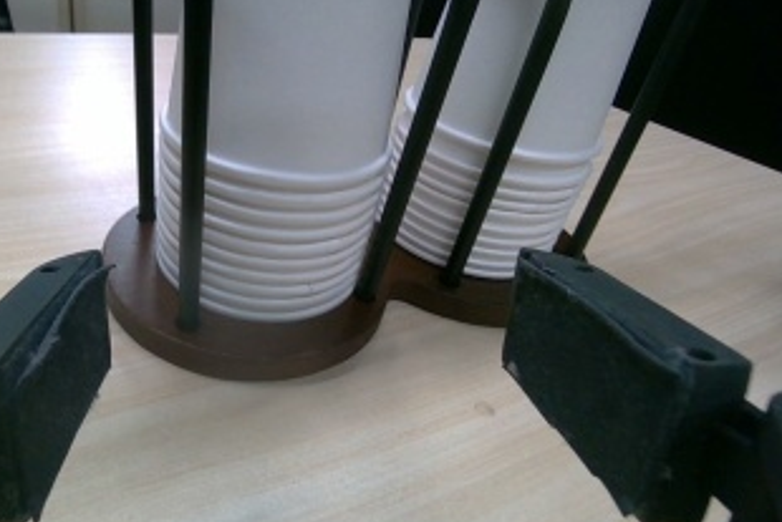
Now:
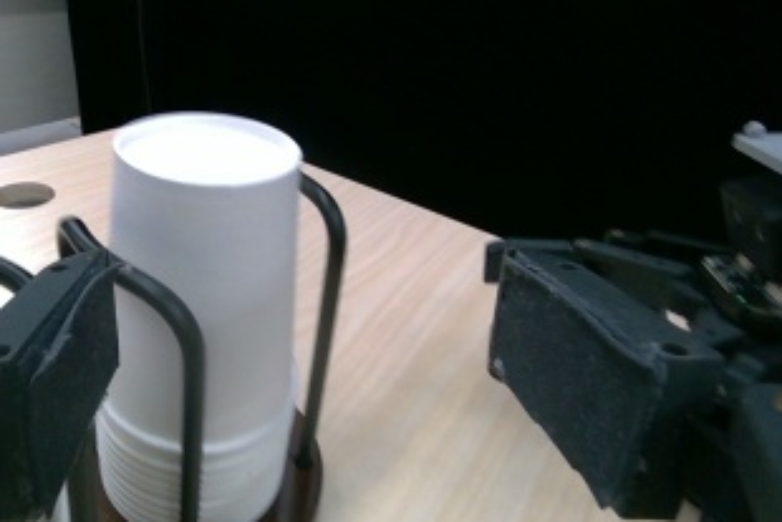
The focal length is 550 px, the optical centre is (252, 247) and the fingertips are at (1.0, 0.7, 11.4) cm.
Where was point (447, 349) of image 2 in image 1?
[743, 250]
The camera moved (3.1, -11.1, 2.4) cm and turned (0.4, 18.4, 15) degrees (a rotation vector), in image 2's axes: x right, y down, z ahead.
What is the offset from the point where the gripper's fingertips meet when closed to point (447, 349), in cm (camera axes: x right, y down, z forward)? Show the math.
In image 1: (743, 250)
Lens distortion: small
With the camera's turn undone = (743, 250) rotated by (-0.4, -18.4, -15) degrees = (479, 170)
Parallax in y = 170 − 349 = -179 px
Pixels from centre = 170 − 247 = -77 px
Depth = (focal length × move down − pixels from centre × move ahead) ÷ parallax = (550 × (-11.1) − (-77) × 2.4) ÷ (-179) = (-6105 − (-184.8)) ÷ (-179) = -5920.2 ÷ (-179) = 33.1 cm
Right of the camera = (x − centre x) × depth ÷ focal length = (447 − 252) × 33.1 ÷ 550 = 11.7 cm
Down from the camera = (y − centre y) × depth ÷ focal length = (349 − 247) × 33.1 ÷ 550 = 6.1 cm
Offset = (right, down, depth) − fingertips = (11.7, 6.1, 33.1) − (1.0, 0.7, 11.4) = (10.7, 5.4, 21.7) cm
Between the fingers? no
